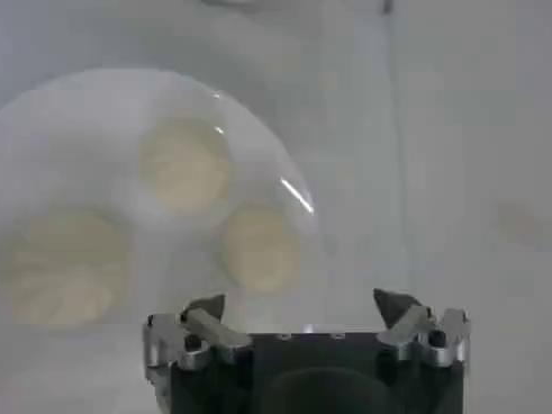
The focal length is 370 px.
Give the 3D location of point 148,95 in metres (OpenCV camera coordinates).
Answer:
(-0.105, -0.092, 0.305)

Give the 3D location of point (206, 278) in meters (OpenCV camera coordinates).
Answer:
(-0.062, 0.063, 0.327)

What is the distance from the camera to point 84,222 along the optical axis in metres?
0.273

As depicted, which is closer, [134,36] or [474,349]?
[134,36]

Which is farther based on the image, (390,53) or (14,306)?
(390,53)

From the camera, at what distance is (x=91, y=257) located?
273 mm

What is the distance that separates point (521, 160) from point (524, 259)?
0.117 metres

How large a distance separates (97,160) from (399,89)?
0.463m

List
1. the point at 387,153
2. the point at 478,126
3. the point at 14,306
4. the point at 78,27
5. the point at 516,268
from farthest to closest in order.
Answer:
the point at 387,153 > the point at 478,126 > the point at 516,268 > the point at 78,27 > the point at 14,306

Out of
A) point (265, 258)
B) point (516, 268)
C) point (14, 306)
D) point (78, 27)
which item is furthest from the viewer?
point (516, 268)

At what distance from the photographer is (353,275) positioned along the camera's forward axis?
1.488 ft

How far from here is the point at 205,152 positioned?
1.108 feet

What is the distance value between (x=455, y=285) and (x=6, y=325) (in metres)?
0.478

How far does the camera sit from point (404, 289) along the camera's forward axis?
51.4 centimetres

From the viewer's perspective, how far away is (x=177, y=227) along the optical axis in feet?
1.042

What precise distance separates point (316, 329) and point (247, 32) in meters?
0.335

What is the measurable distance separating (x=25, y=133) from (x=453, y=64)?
1.679ft

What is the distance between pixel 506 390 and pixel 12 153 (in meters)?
0.543

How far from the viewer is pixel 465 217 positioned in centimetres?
47.4

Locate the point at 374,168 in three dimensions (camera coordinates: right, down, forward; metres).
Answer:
(0.139, -0.054, 0.513)

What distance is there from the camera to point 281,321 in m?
0.367

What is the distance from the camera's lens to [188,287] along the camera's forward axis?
1.039ft
